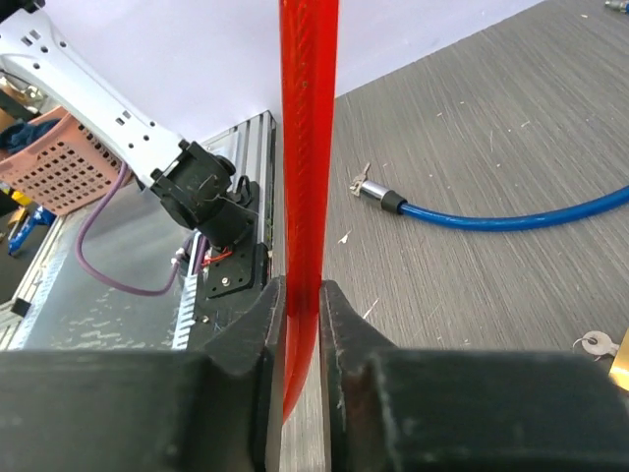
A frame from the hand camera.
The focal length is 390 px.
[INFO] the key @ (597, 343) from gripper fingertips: 25cm
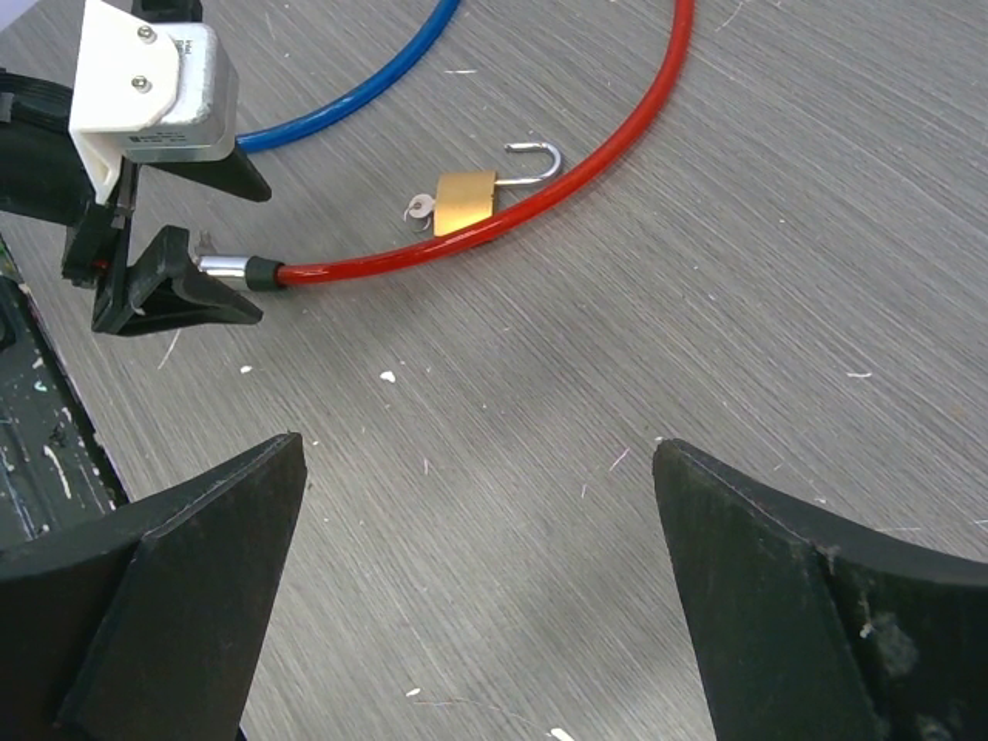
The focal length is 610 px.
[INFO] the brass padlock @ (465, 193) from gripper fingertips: 29cm
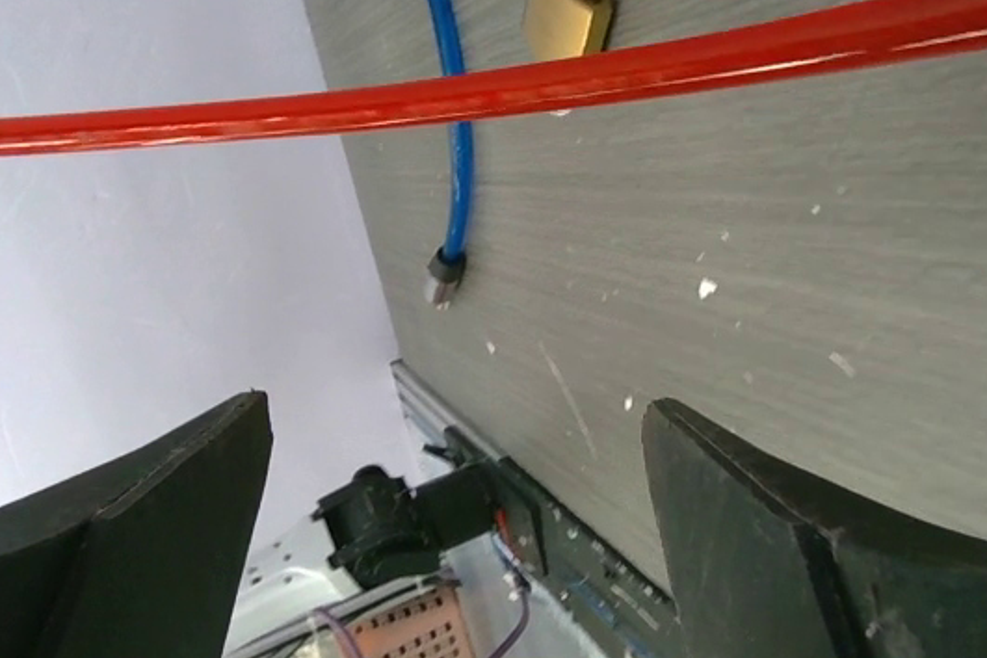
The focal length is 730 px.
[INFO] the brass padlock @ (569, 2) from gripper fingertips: 20cm
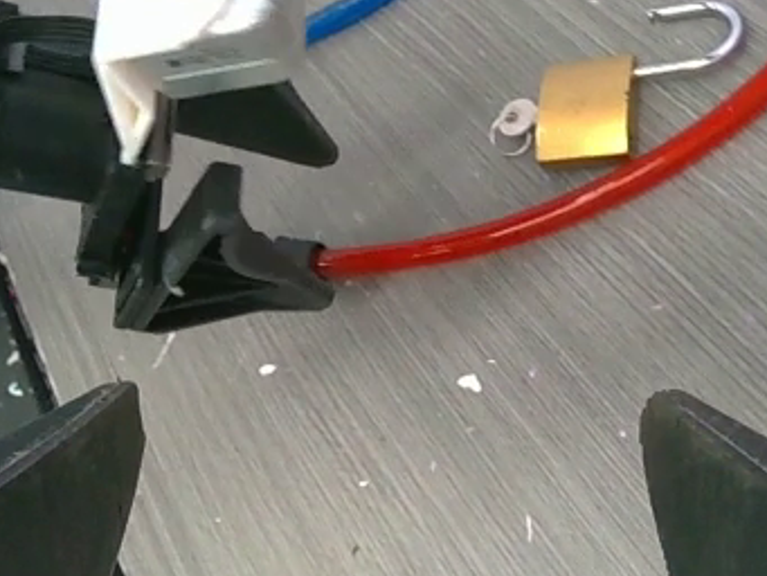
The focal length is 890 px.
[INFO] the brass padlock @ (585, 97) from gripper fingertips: 26cm
